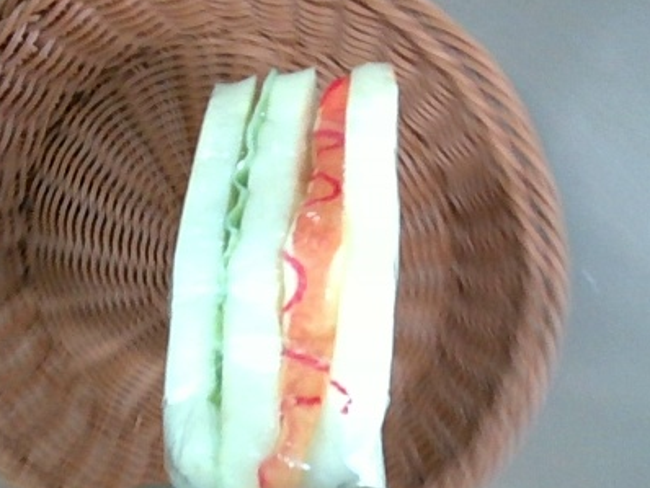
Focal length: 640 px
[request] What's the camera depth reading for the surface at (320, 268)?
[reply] 14.1 cm.
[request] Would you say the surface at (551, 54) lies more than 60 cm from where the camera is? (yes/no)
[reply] no
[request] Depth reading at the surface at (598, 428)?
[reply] 32.6 cm from the camera.
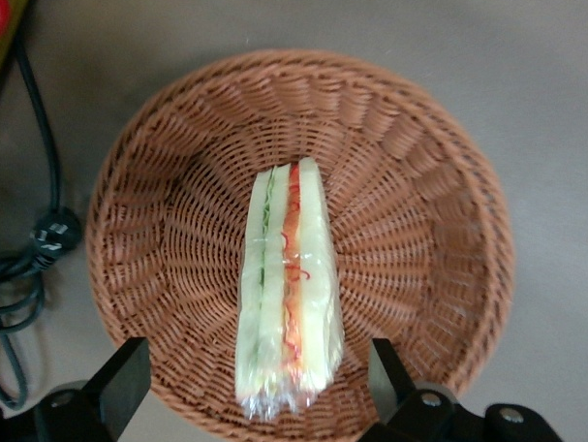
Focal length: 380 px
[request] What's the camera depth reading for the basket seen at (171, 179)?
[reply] 29.1 cm.
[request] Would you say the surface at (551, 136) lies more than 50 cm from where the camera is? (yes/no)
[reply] no
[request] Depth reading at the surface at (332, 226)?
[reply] 27.8 cm from the camera.
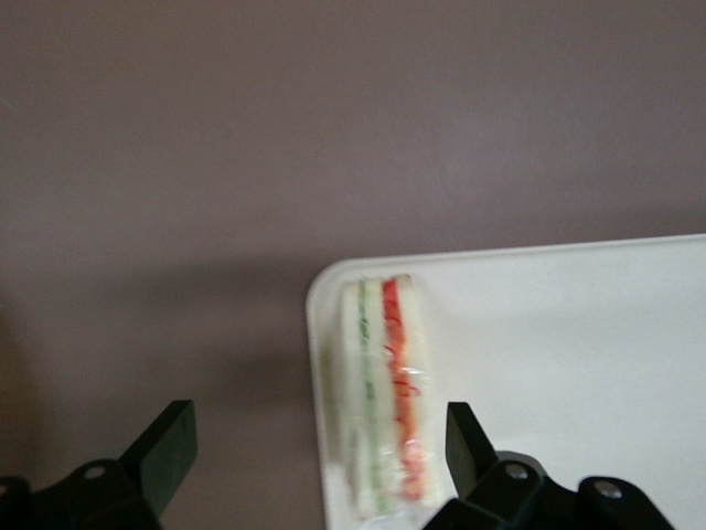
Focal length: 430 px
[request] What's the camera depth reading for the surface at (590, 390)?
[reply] 32.0 cm.
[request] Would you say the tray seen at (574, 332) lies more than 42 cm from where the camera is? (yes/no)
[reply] no
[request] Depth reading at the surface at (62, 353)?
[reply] 31.2 cm from the camera.
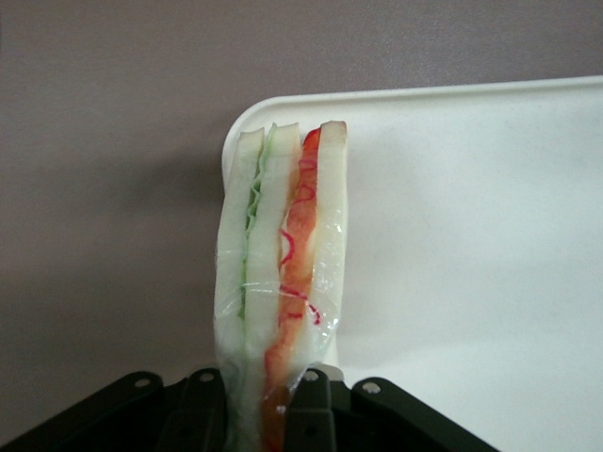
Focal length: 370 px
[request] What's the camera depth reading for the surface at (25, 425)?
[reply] 26.7 cm.
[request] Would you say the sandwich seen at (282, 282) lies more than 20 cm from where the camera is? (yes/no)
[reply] no
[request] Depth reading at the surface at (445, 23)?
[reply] 17.9 cm from the camera.
